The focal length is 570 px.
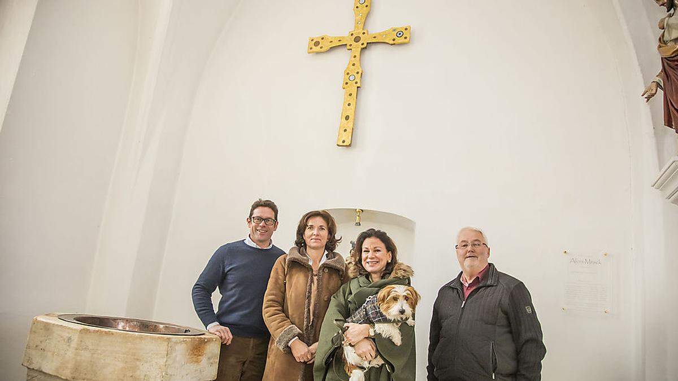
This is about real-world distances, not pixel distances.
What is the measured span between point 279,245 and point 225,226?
0.61 m

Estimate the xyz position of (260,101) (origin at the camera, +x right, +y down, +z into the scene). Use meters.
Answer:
(-0.74, -0.84, 5.38)

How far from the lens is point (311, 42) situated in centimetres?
532

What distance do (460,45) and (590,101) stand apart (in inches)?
45.6

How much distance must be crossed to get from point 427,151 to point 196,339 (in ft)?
8.28

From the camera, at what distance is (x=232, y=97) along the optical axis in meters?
5.50

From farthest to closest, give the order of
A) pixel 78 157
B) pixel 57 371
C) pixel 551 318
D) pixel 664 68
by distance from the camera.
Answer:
1. pixel 78 157
2. pixel 551 318
3. pixel 664 68
4. pixel 57 371

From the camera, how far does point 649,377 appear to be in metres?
3.63

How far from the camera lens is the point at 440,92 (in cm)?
477

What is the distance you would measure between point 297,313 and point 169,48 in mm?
3052

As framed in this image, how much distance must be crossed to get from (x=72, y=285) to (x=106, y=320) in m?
1.77

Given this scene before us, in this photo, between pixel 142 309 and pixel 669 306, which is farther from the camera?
pixel 142 309

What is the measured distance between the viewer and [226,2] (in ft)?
18.3

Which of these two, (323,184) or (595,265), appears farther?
(323,184)

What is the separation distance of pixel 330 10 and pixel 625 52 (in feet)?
8.57

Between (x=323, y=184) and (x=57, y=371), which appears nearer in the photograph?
(x=57, y=371)

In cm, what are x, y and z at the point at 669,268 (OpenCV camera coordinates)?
(218, 52, 373)

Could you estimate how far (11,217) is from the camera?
4.16m

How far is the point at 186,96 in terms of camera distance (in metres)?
5.51

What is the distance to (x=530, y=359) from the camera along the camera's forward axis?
10.4ft

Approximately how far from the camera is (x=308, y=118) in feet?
16.9

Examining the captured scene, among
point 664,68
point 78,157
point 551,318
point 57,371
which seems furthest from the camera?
point 78,157

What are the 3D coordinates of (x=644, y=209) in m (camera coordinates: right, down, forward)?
(2.16, 0.14, 3.99)
